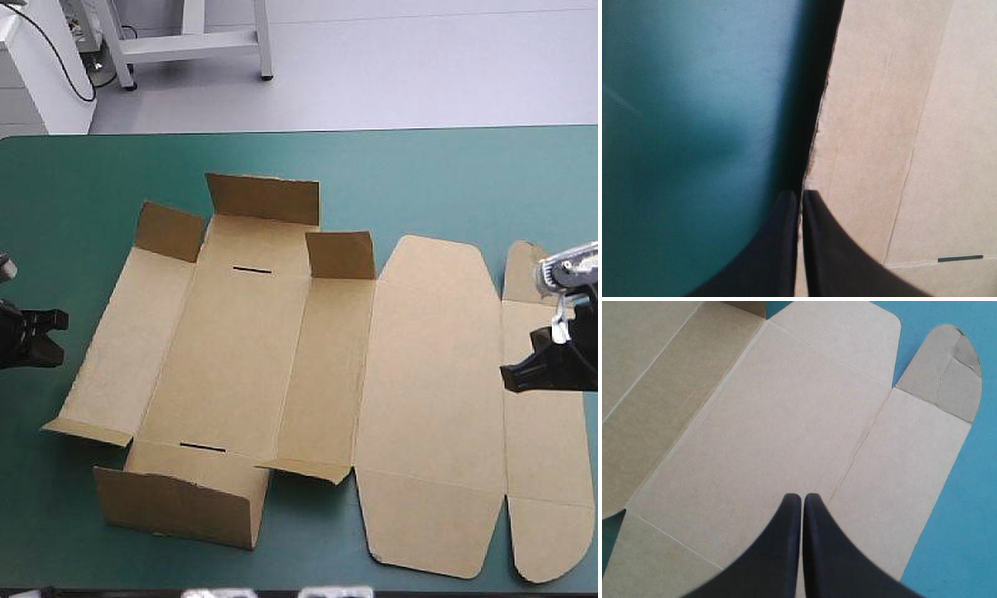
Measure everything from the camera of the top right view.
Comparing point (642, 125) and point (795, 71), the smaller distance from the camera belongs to point (642, 125).
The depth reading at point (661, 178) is 6.1 inches.
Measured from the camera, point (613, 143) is 5.7 inches away.
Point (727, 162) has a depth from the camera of 6.6 inches.
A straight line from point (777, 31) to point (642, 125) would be 3.3 inches long.
